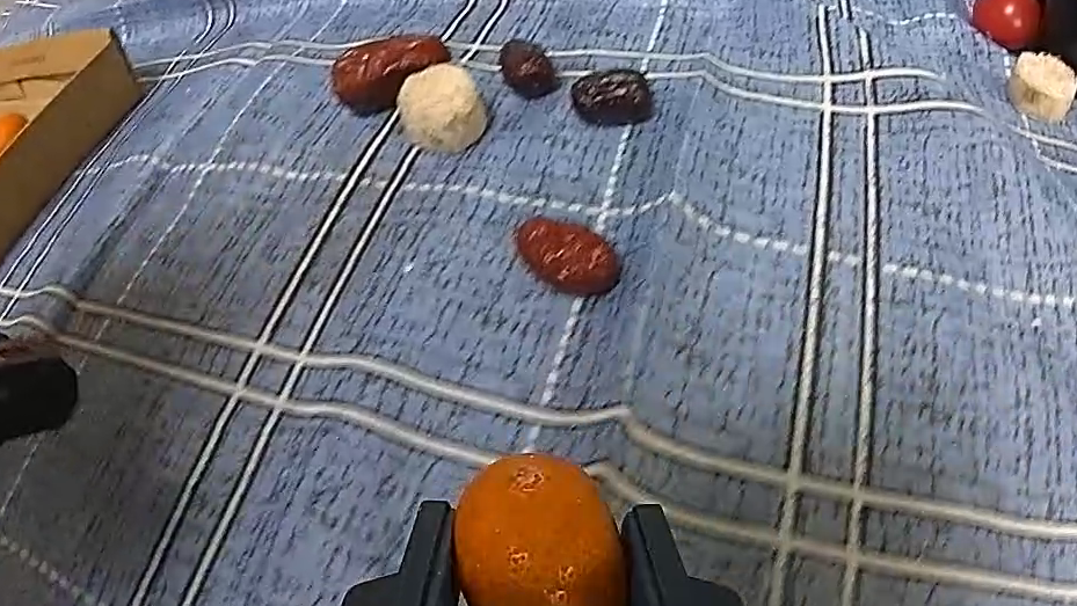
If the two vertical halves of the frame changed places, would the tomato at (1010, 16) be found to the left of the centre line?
yes
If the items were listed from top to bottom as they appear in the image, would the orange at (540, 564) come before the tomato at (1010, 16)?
no
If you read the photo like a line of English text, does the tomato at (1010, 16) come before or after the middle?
after
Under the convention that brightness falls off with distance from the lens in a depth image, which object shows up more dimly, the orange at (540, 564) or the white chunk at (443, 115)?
the white chunk
